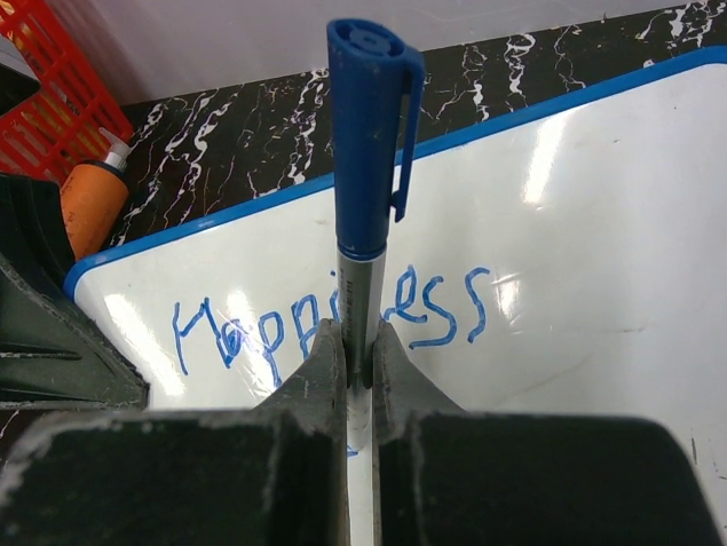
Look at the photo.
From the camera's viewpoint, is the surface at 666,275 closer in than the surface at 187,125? yes
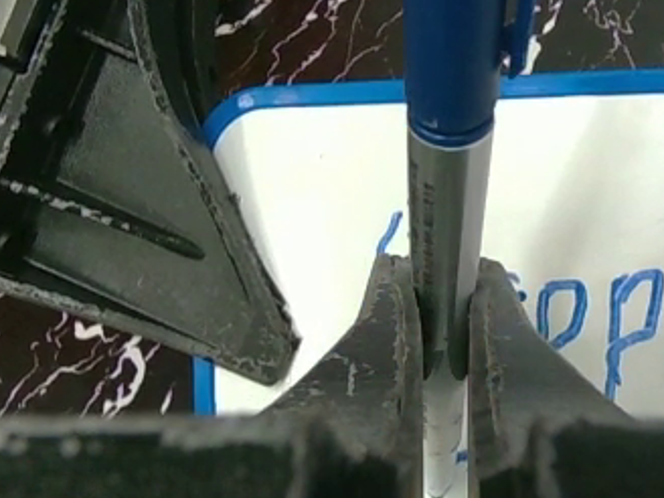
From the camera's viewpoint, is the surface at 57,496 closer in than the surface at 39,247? yes
